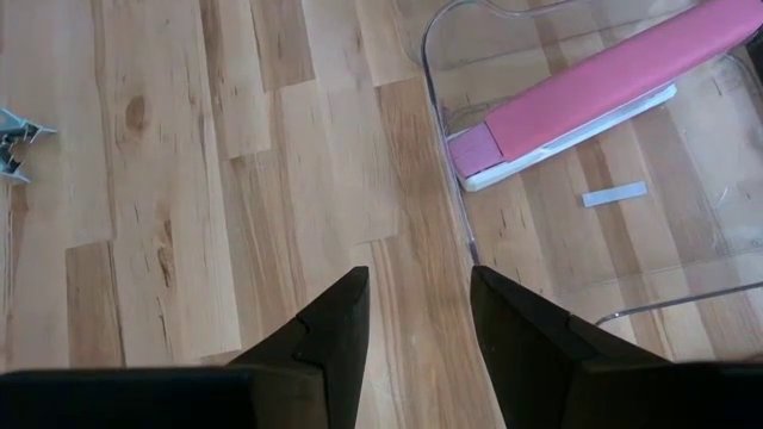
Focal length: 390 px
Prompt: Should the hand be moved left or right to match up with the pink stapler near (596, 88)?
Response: right

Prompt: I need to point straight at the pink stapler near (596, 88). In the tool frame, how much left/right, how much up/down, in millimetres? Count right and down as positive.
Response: [105, -46]

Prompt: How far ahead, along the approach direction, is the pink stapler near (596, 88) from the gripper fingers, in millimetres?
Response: 130

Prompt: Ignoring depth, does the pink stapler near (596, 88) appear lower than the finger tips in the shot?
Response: no

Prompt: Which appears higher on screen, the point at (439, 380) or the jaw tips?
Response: the jaw tips

